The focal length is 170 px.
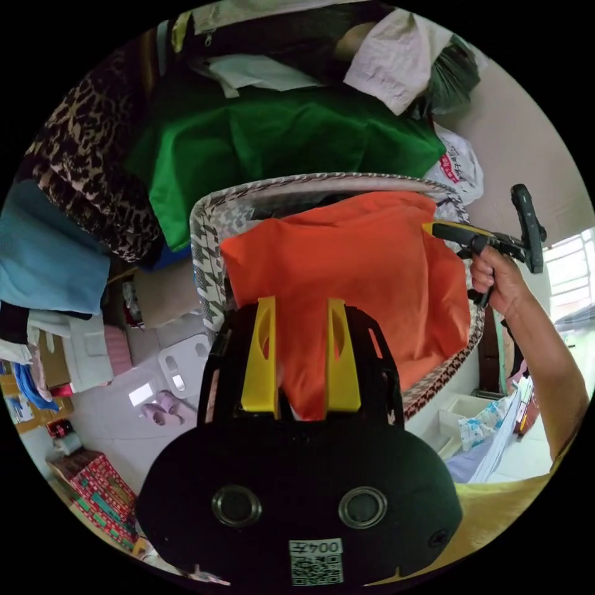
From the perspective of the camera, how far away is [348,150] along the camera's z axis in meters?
0.344

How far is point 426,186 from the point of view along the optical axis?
13.76 inches

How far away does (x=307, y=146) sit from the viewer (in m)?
0.317

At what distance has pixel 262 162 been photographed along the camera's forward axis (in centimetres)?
33.8

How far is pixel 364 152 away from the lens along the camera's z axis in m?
0.355

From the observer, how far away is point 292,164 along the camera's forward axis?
1.197 ft

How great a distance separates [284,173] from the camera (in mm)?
388
